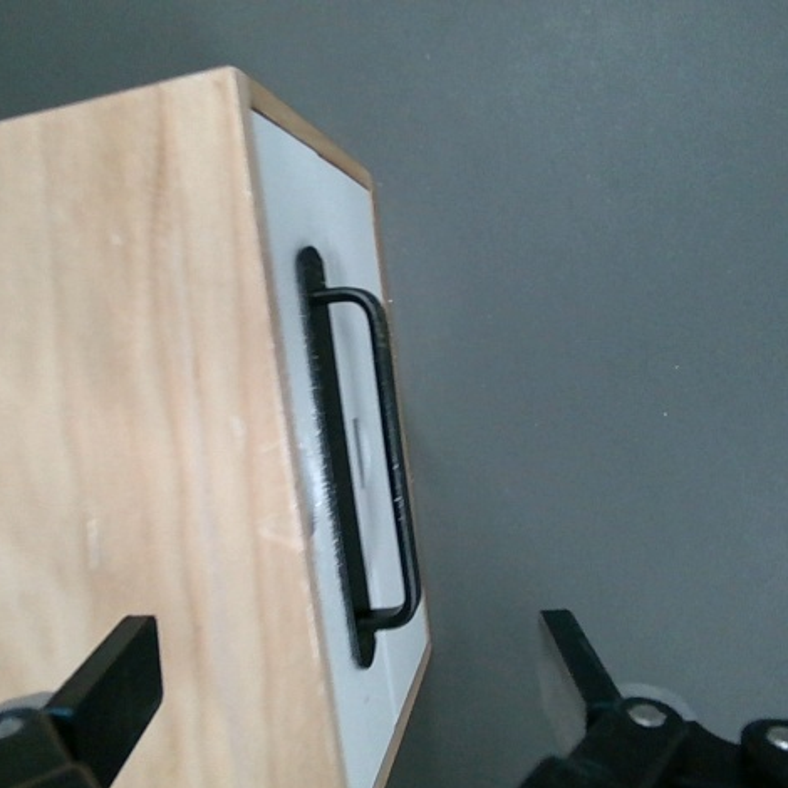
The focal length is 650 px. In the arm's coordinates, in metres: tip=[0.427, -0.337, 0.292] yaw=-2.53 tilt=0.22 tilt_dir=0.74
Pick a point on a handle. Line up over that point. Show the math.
Handle: at (366, 621)
Going straight down, the gripper lands at: (473, 447)
Gap right in the picture ~ -0.035 m
Gap up in the picture ~ -0.056 m
Picture right, in the arm's axes = (cos(yaw), sin(yaw)) = (cos(-2.53), sin(-2.53)) = (-0.819, -0.574)
Picture up, in the arm's axes = (-sin(yaw), cos(yaw)) = (0.574, -0.819)
Move = gap right * picture right + gap up * picture up = -0.035 * (-0.819, -0.574) + (-0.056) * (0.574, -0.819) = (-0.003, 0.066) m
Target = tip + move = (0.427, -0.337) + (-0.003, 0.066) = (0.424, -0.271) m
Length of the move = sqrt((-0.003)**2 + 0.066**2) = 0.066 m
Already lined up (within 0.02 m)? 0.066 >= 0.02, so no
